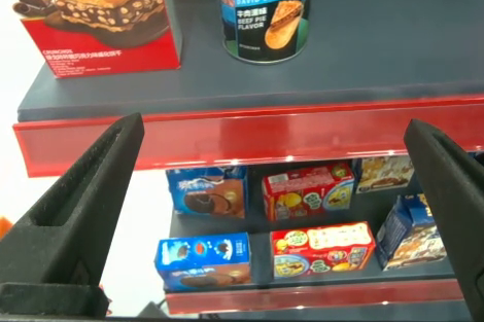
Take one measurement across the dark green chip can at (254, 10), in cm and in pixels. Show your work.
Actual span ~ 5.9 cm
Edges: (221, 10), (309, 10)
Span in pixels = 309 - 221 = 88 px
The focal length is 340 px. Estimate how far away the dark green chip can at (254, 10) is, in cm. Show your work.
Distance from the camera = focal length * actual span / span in pixels = 340 * 5.9 / 88 = 22.8 cm
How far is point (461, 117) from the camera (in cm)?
22.7
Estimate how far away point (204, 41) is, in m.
0.267
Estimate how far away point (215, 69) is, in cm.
24.6
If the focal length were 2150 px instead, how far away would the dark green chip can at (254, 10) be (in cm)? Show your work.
Distance from the camera = focal length * actual span / span in pixels = 2150 * 5.9 / 88 = 144.1 cm
